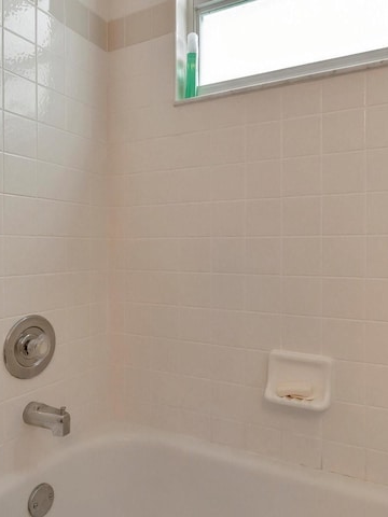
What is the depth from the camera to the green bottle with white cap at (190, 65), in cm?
148.8
